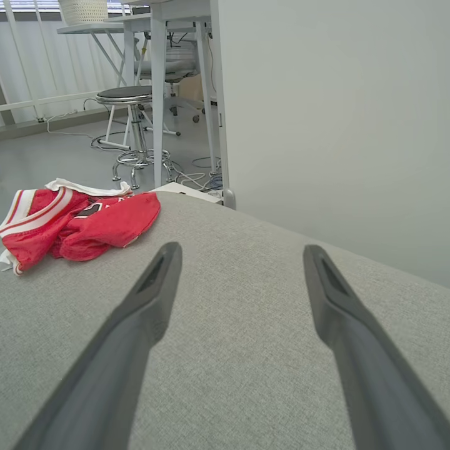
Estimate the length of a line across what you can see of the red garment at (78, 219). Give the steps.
True size: about 22.8 cm
Opposite edges: (1, 236), (158, 202)
Apparent size = sqrt((158 - 1)^2 + (236 - 202)^2) = 161 px
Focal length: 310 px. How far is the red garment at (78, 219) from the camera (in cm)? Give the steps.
Depth = focal length * true size / apparent size = 310 * 22.8 / 161 = 43.9 cm
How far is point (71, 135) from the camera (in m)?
2.67
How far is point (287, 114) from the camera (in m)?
0.67
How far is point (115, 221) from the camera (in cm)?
43.5
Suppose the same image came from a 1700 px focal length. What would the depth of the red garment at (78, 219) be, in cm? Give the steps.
Depth = focal length * true size / apparent size = 1700 * 22.8 / 161 = 240.7 cm
